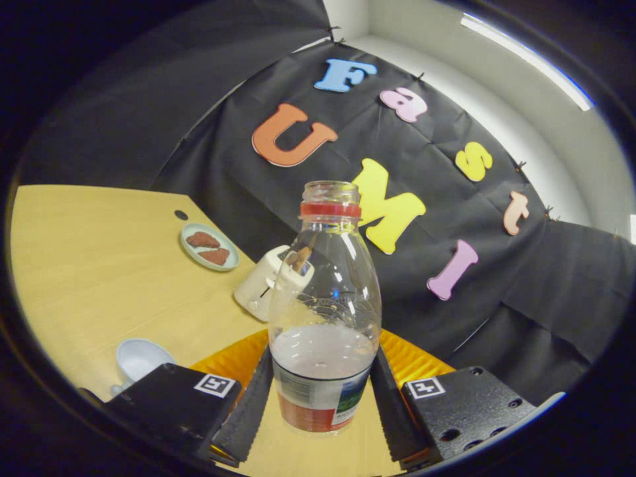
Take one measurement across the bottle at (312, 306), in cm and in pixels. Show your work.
True span ≈ 5.5 cm
Edge pixels: (269, 306), (381, 306)
Apparent span = 381 - 269 = 112 px
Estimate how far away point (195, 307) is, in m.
0.381
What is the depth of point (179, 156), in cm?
75.8
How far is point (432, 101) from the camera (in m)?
0.760
